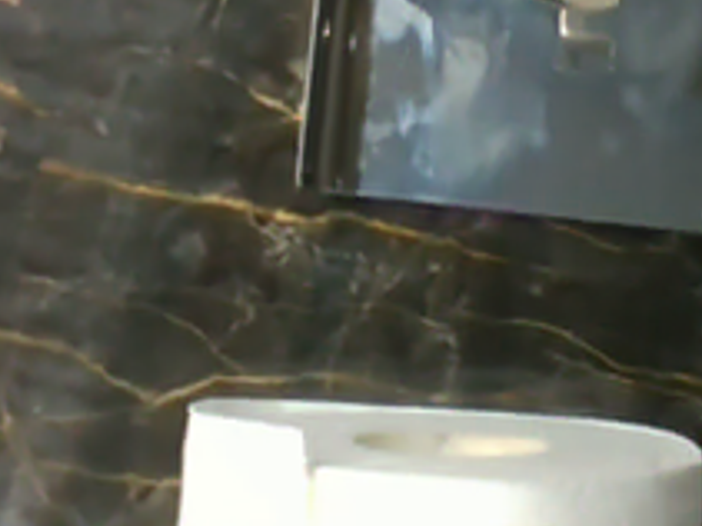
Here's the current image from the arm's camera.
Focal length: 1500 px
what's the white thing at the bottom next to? it's next to a dark marbled surface with gold veins.
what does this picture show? it's a blurry close-up of a white paper roll below a shiny grey panel, with dark gold-veined marble behind them.
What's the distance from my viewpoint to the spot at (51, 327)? around 36.1 centimetres
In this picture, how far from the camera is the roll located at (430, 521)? around 25.7 centimetres
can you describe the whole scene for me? a white paper roll sits at the bottom of the view, against a dark marbled surface with gold and pale veins. above it, toward the upper right, is a shiny grey-blue panel with a small light-coloured fitting or opening near the top. the picture is fairly blurry.
